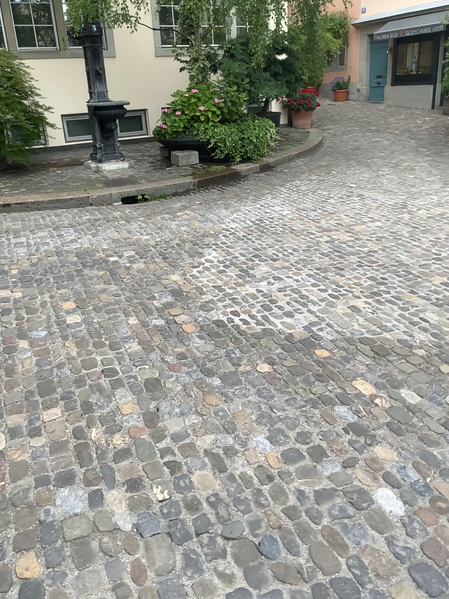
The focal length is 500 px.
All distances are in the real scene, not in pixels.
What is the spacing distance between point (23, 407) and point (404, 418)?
6.11 ft

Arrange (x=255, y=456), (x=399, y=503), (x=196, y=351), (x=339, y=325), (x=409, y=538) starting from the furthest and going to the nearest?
(x=339, y=325), (x=196, y=351), (x=255, y=456), (x=399, y=503), (x=409, y=538)

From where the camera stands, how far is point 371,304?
3506 mm

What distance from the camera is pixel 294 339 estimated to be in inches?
122

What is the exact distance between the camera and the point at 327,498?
75.9 inches

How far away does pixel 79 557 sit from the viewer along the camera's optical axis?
5.61ft

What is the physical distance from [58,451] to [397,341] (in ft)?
6.61

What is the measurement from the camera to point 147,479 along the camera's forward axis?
2.04 metres

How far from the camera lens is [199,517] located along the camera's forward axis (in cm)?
186

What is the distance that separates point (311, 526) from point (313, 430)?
0.54 m

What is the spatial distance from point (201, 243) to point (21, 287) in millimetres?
1714

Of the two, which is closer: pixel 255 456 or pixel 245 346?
pixel 255 456

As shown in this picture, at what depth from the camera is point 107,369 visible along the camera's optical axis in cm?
281

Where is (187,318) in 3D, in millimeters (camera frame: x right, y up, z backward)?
(-247, -172, -3379)

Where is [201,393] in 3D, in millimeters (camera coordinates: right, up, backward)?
(-116, -520, -2586)

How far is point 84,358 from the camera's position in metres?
2.92

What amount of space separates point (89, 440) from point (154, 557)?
71 centimetres

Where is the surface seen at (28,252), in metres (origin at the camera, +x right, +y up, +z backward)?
(-1.88, 0.39, -4.78)

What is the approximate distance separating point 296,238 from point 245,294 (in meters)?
1.40

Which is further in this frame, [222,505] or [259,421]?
[259,421]

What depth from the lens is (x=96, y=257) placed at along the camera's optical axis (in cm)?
457

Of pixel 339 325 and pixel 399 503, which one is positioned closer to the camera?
pixel 399 503

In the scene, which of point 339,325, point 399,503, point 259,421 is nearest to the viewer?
point 399,503
